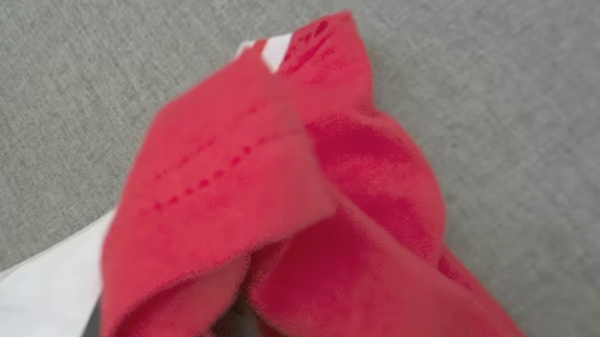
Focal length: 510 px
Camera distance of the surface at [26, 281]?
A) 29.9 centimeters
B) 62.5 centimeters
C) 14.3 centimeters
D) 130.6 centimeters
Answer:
C
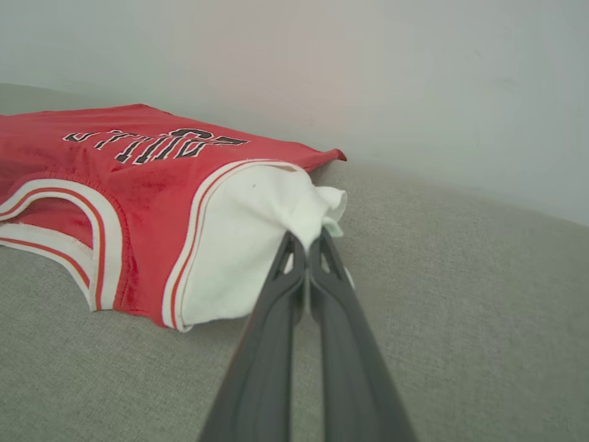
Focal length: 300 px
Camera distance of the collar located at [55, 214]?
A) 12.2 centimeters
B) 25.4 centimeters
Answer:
B
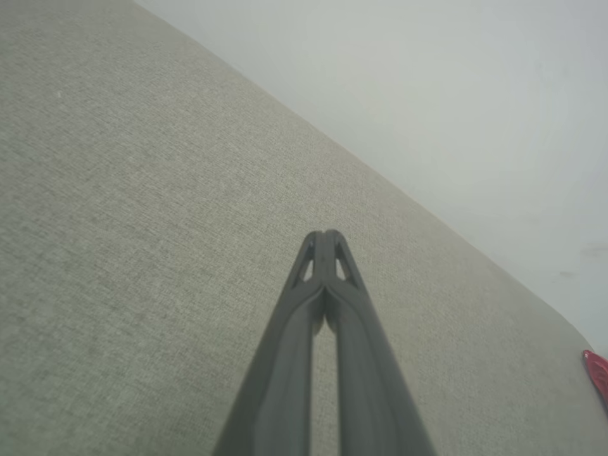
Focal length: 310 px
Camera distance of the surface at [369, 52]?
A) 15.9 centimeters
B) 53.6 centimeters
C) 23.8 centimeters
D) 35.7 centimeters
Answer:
B
